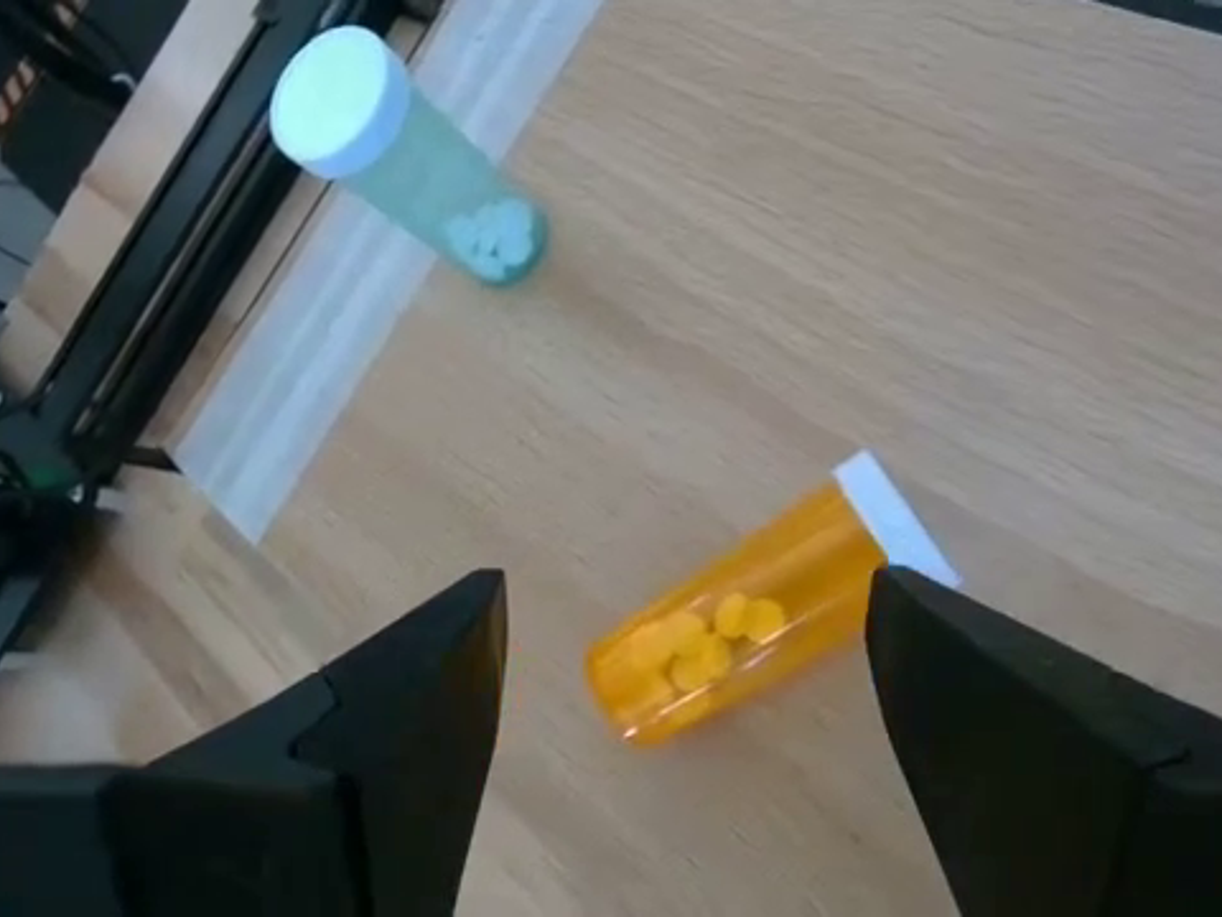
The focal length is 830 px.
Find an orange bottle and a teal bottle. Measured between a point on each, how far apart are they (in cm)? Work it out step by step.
Orange bottle: at (757, 615), depth ~ 14.3 cm
Teal bottle: at (408, 156), depth ~ 15.3 cm
Offset in the image plane ~ 10.4 cm
Depth offset = 15.3 - 14.3 = 1.0 cm
Total distance = sqrt(offset in the image plane**2 + depth offset**2) = sqrt(10.4**2 + 1.0**2) = 10.4 cm
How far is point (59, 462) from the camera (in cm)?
44.0
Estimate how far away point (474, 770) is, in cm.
9.0
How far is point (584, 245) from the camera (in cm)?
18.9
